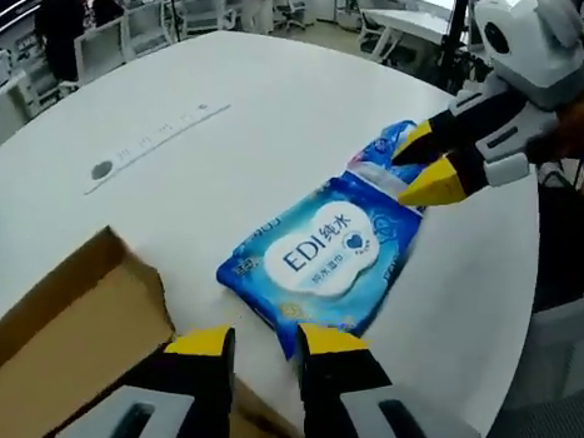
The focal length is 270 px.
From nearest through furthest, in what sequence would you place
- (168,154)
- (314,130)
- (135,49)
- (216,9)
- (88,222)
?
(88,222) < (168,154) < (314,130) < (135,49) < (216,9)

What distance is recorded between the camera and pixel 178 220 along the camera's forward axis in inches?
10.88

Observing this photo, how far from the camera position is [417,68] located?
1905mm

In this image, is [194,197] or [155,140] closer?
[194,197]

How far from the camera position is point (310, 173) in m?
0.327

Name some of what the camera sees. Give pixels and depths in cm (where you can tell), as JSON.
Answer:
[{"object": "flush socket strip", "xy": [158, 139], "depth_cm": 37.2}, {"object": "white table", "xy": [233, 88], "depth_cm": 48.0}, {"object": "open brown cardboard shoe box", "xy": [58, 351]}]

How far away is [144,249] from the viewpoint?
251 mm

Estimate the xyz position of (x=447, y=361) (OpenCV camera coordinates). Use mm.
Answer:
(148, 132, 190)

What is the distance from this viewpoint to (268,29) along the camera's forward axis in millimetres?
3059

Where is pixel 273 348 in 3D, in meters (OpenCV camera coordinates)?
(-0.014, 0.108, 0.201)

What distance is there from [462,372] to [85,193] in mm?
513

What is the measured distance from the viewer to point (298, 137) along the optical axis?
1.226 feet

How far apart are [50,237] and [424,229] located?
0.483 metres

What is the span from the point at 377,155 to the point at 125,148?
1.244ft

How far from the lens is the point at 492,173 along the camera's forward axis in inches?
4.34

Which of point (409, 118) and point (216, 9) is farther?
point (216, 9)

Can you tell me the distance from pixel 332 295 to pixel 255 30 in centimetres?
383.8

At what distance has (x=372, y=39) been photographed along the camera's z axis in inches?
73.14
